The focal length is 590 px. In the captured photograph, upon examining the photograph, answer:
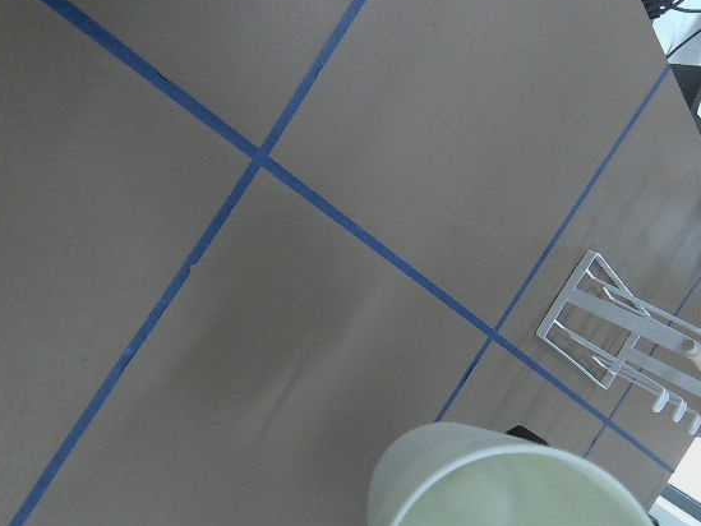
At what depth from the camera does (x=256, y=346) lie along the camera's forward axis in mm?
529

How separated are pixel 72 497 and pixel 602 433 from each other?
82.7cm

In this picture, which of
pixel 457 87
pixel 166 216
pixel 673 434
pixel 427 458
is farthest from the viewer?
pixel 673 434

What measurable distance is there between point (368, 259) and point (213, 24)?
25.2cm

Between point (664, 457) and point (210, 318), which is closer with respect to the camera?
point (210, 318)

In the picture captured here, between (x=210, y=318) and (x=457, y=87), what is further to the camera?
(x=457, y=87)

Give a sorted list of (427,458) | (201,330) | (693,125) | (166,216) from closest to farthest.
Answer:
(427,458), (166,216), (201,330), (693,125)

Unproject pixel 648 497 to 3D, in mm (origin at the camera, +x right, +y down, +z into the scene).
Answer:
(598, 472, 1203)

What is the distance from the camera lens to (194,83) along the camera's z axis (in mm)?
421

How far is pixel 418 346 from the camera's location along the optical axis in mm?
654

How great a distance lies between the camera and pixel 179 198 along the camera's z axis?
0.44 metres

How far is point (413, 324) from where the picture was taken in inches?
25.06

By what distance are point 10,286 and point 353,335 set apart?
309 mm

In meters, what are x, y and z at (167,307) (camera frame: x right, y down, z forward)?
(-0.145, 0.035, 0.467)

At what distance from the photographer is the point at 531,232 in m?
0.70

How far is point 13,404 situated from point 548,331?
2.045ft

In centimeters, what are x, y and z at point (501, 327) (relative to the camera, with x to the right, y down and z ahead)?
(18.3, 7.9, 72.9)

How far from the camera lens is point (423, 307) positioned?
0.64m

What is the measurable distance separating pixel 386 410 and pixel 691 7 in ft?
2.50

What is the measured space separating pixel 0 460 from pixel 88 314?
12.7cm

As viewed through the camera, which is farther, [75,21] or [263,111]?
[263,111]

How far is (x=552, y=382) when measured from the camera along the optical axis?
0.84 meters

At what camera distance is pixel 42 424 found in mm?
439
